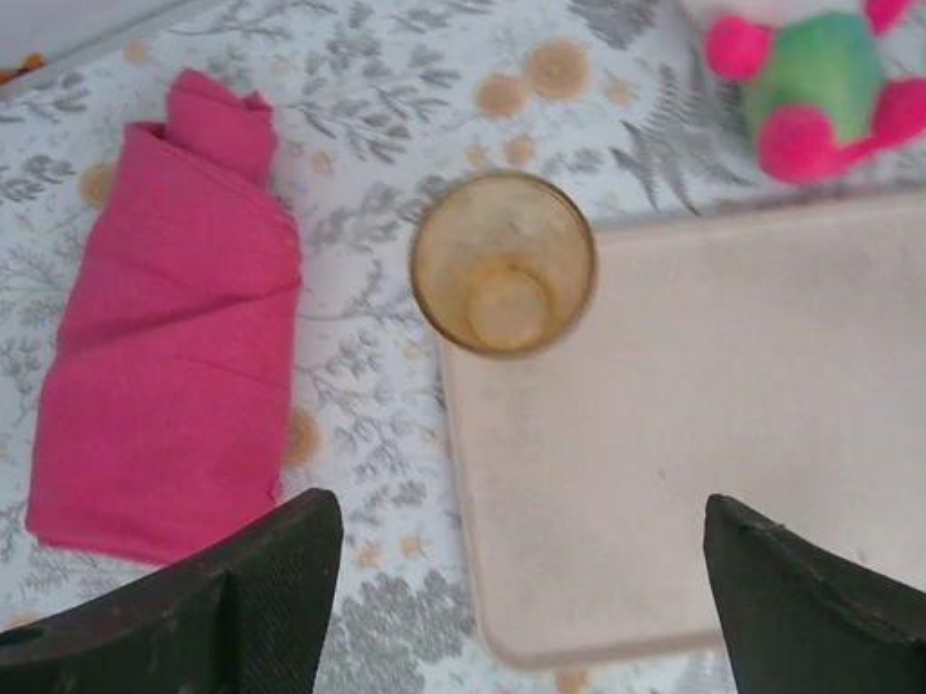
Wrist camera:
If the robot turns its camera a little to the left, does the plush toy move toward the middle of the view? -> No
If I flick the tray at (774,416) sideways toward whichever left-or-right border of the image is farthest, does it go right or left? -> Left
